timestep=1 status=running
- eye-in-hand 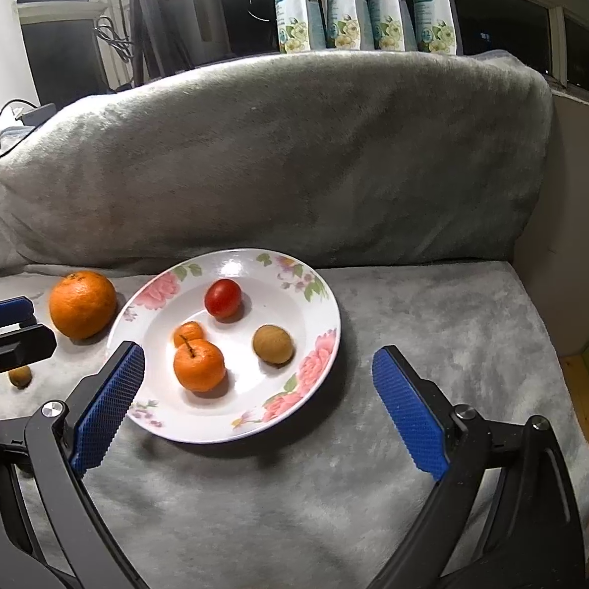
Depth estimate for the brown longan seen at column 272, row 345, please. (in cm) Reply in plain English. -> The brown longan seen at column 272, row 345 sits about 20.3 centimetres away.
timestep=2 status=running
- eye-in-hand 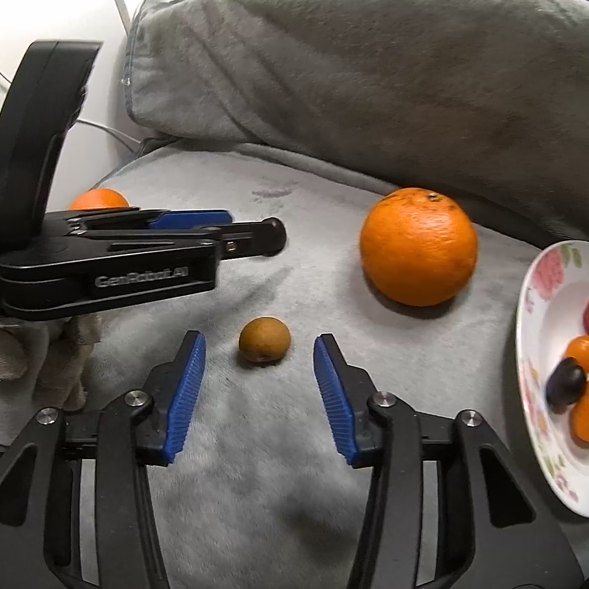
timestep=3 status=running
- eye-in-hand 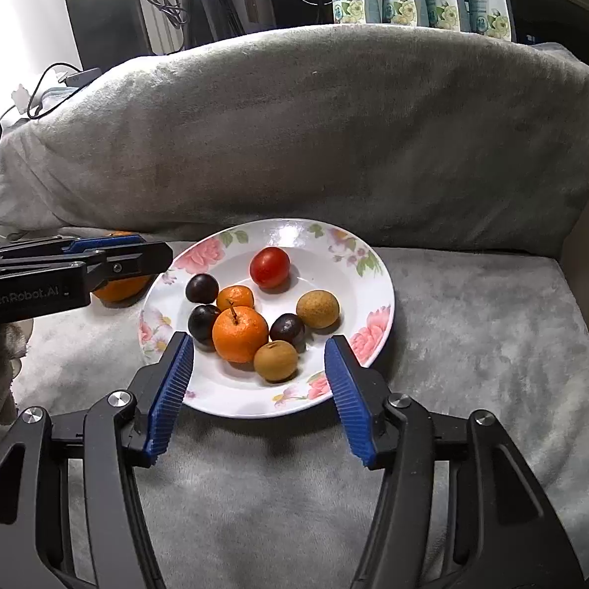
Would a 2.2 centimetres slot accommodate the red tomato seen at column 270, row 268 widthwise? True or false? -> False
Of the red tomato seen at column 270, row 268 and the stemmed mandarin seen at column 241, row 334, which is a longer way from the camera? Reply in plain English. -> I'd go with the red tomato.
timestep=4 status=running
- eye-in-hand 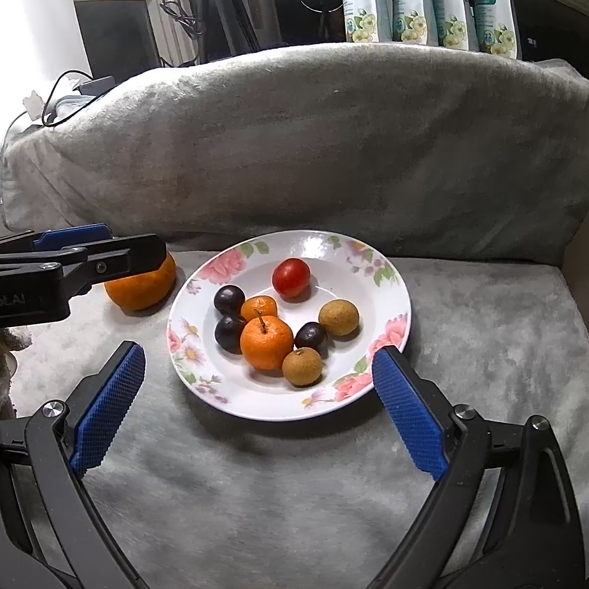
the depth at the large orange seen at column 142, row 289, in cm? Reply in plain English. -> 26.3 centimetres or so.
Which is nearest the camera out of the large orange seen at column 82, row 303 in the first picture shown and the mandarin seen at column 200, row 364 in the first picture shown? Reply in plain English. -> Going with the mandarin.
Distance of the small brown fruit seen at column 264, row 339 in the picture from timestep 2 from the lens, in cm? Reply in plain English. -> Somewhere near 15.3 centimetres.
